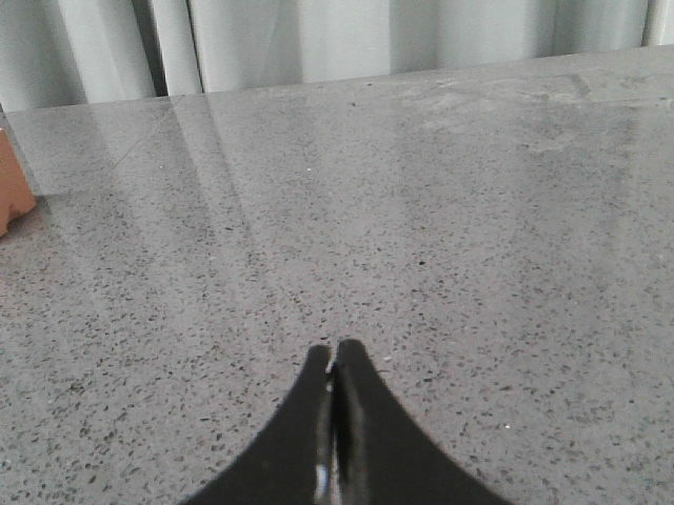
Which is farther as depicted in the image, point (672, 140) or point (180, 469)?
point (672, 140)

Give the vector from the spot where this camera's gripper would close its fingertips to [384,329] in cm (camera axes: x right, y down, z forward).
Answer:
(2.0, 0.8, 11.3)

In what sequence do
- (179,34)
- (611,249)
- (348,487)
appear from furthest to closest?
(179,34)
(611,249)
(348,487)

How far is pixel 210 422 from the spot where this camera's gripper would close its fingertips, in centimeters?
10.0

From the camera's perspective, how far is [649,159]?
0.350 m

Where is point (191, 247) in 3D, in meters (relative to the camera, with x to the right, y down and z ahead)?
(-0.085, 0.004, 0.311)

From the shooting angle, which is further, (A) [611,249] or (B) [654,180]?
(B) [654,180]

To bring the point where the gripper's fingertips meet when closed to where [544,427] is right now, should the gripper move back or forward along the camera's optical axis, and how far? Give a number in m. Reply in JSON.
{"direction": "forward", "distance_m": 0.062}

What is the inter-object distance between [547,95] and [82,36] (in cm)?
52.1

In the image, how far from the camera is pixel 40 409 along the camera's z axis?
21.0 centimetres

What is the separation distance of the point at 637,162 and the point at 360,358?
324 mm

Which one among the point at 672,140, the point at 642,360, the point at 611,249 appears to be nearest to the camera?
the point at 642,360

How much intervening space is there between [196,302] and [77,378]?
0.062 m

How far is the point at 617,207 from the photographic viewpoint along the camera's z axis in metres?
0.300

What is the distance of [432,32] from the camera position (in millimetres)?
627

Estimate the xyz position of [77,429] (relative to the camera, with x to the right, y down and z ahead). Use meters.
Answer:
(-0.097, 0.072, 0.199)

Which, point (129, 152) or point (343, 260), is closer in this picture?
point (343, 260)

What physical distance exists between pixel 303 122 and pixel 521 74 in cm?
25.4

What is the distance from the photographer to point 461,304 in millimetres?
239

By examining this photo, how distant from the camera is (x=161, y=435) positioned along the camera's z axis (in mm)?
193

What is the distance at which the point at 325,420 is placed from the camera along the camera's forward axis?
0.268 feet

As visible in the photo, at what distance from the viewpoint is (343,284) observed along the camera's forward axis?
0.861ft

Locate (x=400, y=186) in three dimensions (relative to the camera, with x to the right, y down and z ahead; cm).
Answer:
(4.6, -3.7, 35.5)

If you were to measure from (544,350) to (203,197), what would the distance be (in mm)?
253

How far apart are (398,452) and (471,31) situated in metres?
0.635

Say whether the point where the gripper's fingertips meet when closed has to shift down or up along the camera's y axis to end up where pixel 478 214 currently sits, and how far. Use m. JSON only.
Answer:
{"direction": "up", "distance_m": 0.048}

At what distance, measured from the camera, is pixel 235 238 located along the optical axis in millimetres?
315
